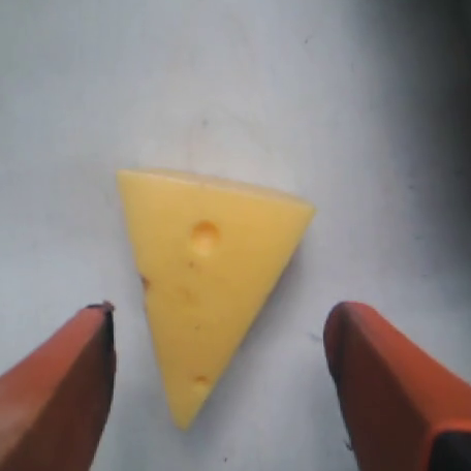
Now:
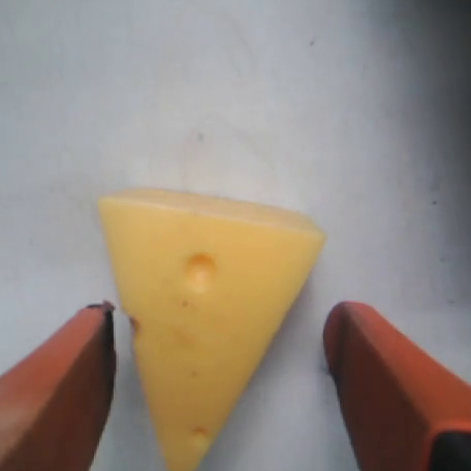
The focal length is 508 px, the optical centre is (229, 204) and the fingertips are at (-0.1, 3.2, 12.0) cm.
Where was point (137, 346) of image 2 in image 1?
[148, 302]
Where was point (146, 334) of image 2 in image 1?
[156, 291]
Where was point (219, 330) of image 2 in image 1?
[222, 285]
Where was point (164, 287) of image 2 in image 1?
[173, 250]
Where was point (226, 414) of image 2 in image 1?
[226, 361]
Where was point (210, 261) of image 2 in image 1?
[214, 229]
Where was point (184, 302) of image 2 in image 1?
[190, 263]
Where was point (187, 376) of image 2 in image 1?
[191, 329]
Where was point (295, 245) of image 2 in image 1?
[289, 215]
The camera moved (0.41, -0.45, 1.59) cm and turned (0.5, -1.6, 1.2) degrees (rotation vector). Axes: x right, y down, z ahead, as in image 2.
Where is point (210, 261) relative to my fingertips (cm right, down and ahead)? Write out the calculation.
Same point in image 1: (214, 229)
Lens distortion: small
Without the rotation = (214, 229) rotated by (-0.5, 1.6, -1.2) degrees = (229, 234)
Disparity in y = 234 - 261 = -27 px
Pixels from centre = 234 - 204 = 30 px
Depth = (focal length * move down - pixels from centre * move ahead) / disparity = (508 * (-0.45) - 30 * 1.59) / (-27) = (-228.6 - 47.7) / (-27) = -276.3 / (-27) = 10.2 cm
Right of the camera = (x - centre x) * depth / focal length = (210 - 229) * 10.2 / 508 = -0.4 cm
Down from the camera = (y - centre y) * depth / focal length = (261 - 204) * 10.2 / 508 = 1.1 cm
From the fingertips = (right, down, depth) - fingertips = (-0.4, 1.1, 10.2) - (-0.1, 3.2, 12.0) = (-0.3, -2.1, -1.8) cm
Would the fingertips close on that exact spot? no
